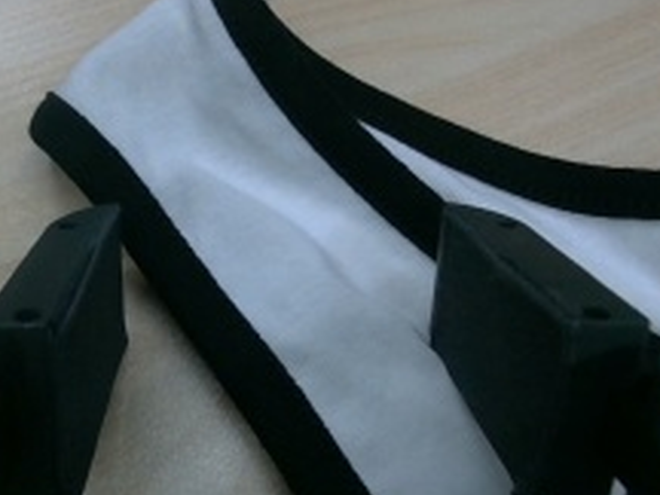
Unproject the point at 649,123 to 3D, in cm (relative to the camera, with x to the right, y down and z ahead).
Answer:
(6.4, -2.5, 14.3)

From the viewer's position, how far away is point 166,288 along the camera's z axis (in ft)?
0.35

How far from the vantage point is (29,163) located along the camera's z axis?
118 mm

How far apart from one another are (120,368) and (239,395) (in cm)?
2.0

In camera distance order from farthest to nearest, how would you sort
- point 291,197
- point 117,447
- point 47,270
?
point 291,197 → point 117,447 → point 47,270

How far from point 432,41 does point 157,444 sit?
0.10 meters

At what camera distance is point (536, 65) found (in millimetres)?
147

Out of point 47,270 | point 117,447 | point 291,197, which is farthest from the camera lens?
point 291,197

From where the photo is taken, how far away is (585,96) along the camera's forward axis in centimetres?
14.5

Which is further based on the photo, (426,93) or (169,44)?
(426,93)

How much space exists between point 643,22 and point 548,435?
0.12 metres

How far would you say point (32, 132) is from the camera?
0.12m

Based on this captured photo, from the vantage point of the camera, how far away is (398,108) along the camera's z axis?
135 millimetres

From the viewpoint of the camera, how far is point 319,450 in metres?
0.10

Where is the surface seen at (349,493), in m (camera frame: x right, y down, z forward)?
(0.002, 0.035, 0.099)

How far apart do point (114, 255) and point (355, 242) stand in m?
0.05

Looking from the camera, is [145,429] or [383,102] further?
[383,102]

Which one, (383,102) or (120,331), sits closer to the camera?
(120,331)

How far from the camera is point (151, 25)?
0.11 meters

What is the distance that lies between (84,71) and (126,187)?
2.7 centimetres

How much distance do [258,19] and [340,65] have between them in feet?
0.07

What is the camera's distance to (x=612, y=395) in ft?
0.24

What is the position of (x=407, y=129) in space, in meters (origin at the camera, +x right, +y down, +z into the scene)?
(0.015, -0.023, 0.132)
